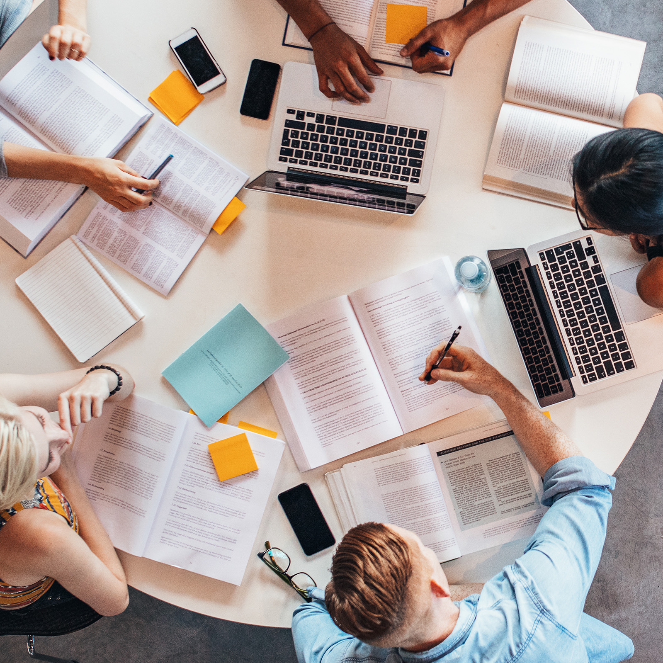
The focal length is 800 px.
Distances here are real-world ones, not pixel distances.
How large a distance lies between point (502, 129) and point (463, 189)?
0.54 ft

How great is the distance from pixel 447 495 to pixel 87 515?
32.1 inches

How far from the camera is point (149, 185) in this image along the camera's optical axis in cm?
182

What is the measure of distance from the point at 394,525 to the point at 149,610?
4.18 ft

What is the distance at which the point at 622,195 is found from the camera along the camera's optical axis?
61.6 inches

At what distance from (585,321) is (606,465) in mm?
332

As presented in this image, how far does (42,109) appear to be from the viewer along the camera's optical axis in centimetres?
185

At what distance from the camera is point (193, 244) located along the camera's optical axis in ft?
6.09

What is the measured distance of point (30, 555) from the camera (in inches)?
68.6

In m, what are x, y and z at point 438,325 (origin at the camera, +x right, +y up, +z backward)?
(0.25, 0.02, -1.84)

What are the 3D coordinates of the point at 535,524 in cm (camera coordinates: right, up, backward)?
(46, -44, -186)

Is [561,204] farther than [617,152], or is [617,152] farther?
[561,204]

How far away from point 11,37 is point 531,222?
51.3 inches

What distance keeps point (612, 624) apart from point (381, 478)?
4.50 ft

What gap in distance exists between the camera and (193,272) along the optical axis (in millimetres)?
1870

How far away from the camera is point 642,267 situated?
181 cm

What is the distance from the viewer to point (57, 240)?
74.1 inches

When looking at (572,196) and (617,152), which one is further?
(572,196)

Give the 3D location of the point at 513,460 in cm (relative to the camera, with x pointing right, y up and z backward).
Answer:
(42, -29, -185)

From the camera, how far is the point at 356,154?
72.9 inches

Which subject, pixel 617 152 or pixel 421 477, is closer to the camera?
pixel 617 152
